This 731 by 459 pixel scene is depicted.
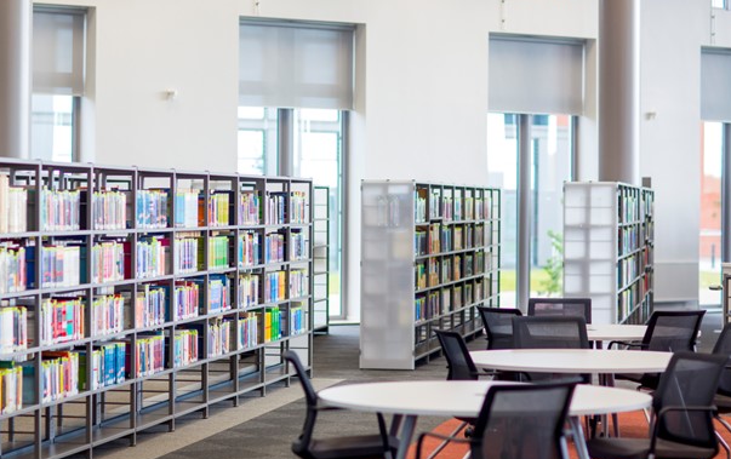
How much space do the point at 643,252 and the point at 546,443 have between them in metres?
11.3

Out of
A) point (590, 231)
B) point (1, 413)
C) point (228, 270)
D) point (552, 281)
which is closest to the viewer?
point (1, 413)

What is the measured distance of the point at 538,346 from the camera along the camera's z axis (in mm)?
7719

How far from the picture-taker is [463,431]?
28.2 ft

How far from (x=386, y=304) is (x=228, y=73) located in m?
5.05

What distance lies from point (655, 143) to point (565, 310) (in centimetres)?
1043

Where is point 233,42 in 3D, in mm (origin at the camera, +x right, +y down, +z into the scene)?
(-1759, -2485, 15566)

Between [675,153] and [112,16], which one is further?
[675,153]

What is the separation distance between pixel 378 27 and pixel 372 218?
547 centimetres

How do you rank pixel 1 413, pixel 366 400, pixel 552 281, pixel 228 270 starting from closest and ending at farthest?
pixel 366 400 < pixel 1 413 < pixel 228 270 < pixel 552 281

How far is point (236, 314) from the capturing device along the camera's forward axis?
9.67 metres

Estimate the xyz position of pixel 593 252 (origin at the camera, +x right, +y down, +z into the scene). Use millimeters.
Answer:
(2358, 239, 12119)

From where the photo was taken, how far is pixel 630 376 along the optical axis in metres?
8.16

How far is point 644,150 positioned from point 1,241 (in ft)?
43.5

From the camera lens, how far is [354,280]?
17.0 metres

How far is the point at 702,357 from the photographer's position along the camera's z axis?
5548 millimetres

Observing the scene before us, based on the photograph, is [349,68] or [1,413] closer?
[1,413]

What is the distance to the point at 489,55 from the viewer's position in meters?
17.6

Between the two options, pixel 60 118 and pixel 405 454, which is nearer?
pixel 405 454

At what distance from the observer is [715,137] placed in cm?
1990

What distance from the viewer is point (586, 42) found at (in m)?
18.3

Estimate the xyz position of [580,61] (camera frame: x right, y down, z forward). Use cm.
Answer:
(337, -264, 1839)

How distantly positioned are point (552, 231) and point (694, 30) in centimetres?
398
